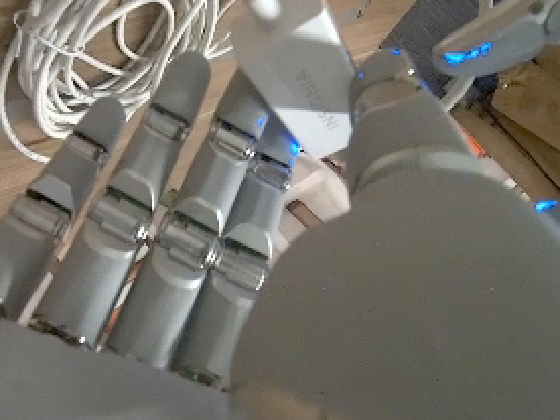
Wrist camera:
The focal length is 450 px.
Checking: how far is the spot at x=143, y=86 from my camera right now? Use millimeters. 370 mm.
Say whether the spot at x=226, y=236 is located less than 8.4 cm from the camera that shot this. No.
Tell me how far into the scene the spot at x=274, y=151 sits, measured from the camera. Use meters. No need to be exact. 0.14 m.
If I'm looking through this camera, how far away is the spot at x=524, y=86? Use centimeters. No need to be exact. 177 cm.
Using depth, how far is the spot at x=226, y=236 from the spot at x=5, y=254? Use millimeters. 57 mm.
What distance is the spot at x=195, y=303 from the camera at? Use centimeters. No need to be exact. 11 cm.
